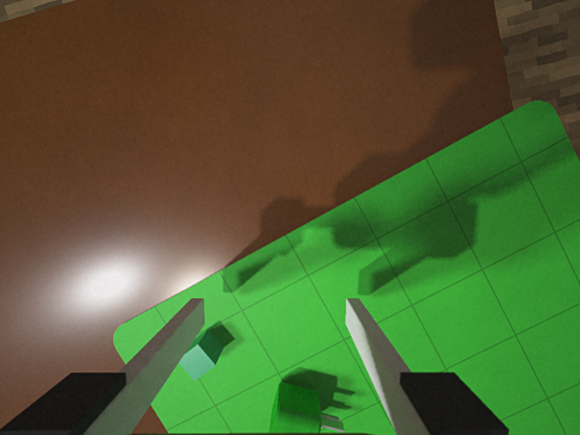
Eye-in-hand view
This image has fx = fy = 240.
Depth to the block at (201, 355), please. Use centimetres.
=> approximately 16.8 cm
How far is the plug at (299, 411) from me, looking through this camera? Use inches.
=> approximately 6.4 in
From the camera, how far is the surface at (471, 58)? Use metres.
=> approximately 0.170 m
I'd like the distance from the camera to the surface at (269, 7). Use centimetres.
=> approximately 17.0 cm
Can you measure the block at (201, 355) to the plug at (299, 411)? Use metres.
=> approximately 0.078 m
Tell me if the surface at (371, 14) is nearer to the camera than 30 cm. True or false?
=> true
